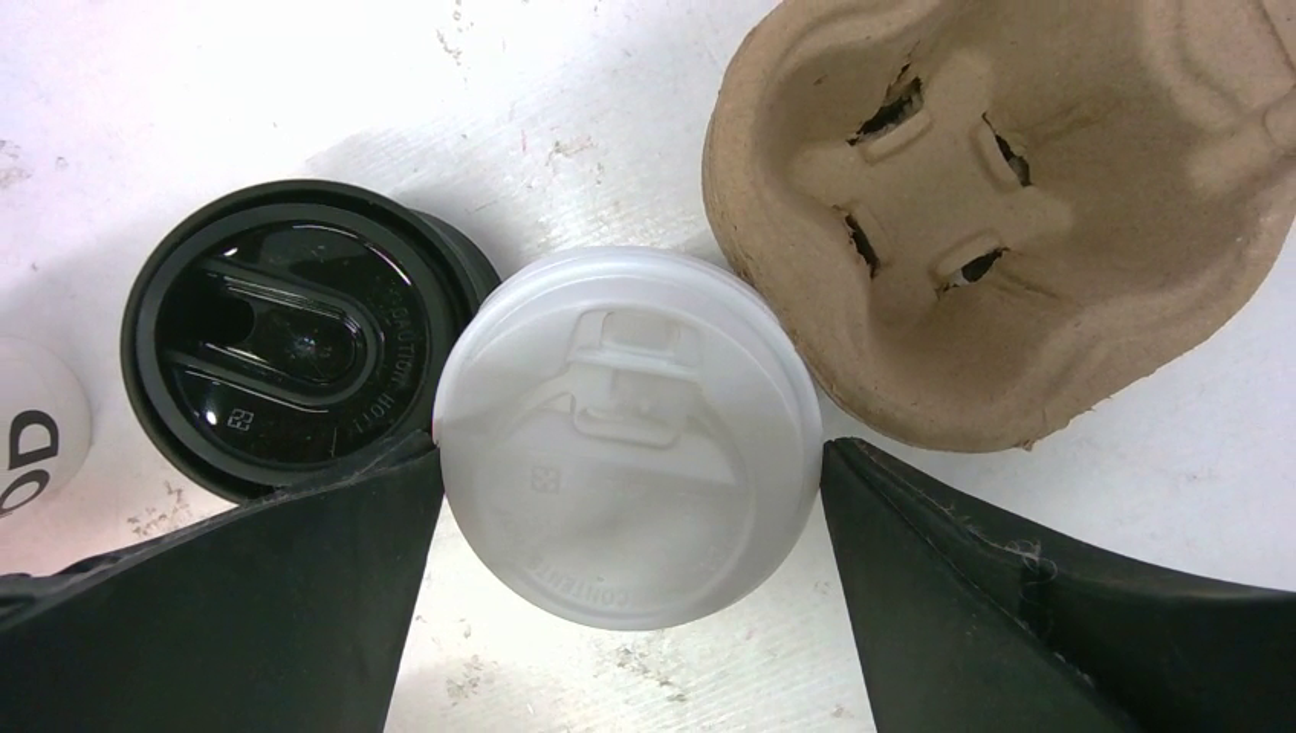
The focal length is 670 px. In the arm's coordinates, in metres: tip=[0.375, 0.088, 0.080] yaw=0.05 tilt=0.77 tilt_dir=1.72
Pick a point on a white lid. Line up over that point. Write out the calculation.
White lid: at (627, 428)
Going straight down, the gripper lands at: (629, 446)
Offset right in the picture ~ 0.002 m
Offset up in the picture ~ 0.008 m
Picture right, in the arm's axes = (cos(yaw), sin(yaw)) = (cos(0.05), sin(0.05)) = (0.999, 0.050)
Picture up, in the arm's axes = (-sin(yaw), cos(yaw)) = (-0.050, 0.999)
Move = offset right * picture right + offset up * picture up = 0.002 * (0.999, 0.050) + 0.008 * (-0.050, 0.999) = (0.002, 0.008) m
New position = tip + move = (0.375, 0.088) + (0.002, 0.008) = (0.377, 0.096) m
Length of the move = sqrt(0.002**2 + 0.008**2) = 0.008 m
Lined up before moving (within 0.02 m)? 0.008 < 0.02, so yes
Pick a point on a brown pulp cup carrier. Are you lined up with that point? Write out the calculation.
Brown pulp cup carrier: at (1001, 171)
Going straight down, the gripper lands at: (629, 446)
Offset right in the picture ~ 0.093 m
Offset up in the picture ~ 0.065 m
Picture right, in the arm's axes = (cos(yaw), sin(yaw)) = (cos(0.05), sin(0.05)) = (0.999, 0.050)
Picture up, in the arm's axes = (-sin(yaw), cos(yaw)) = (-0.050, 0.999)
Move = offset right * picture right + offset up * picture up = 0.093 * (0.999, 0.050) + 0.065 * (-0.050, 0.999) = (0.090, 0.070) m
New position = tip + move = (0.375, 0.088) + (0.090, 0.070) = (0.465, 0.158) m
Length of the move = sqrt(0.090**2 + 0.070**2) = 0.114 m
Lined up (within 0.02 m)? 0.114 >= 0.02, so no
